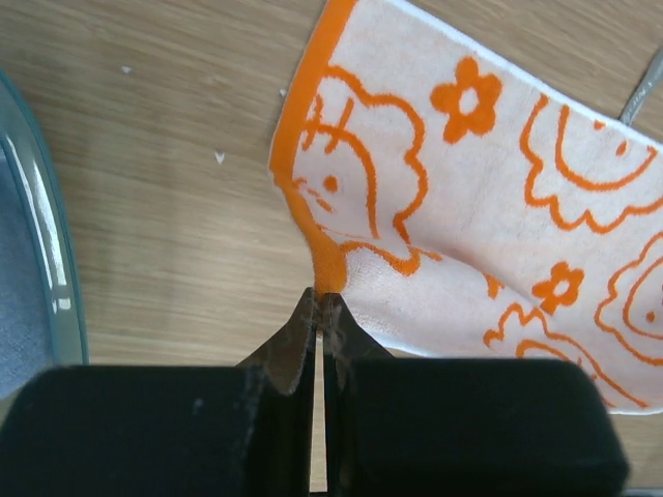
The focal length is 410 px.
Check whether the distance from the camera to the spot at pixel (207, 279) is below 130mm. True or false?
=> false
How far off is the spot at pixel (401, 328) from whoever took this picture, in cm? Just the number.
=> 28.2
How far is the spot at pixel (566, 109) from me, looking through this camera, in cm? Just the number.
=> 28.2
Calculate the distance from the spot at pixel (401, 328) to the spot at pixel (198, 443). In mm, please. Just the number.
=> 262
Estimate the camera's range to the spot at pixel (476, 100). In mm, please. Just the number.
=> 262
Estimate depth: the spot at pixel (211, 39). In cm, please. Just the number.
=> 21.3
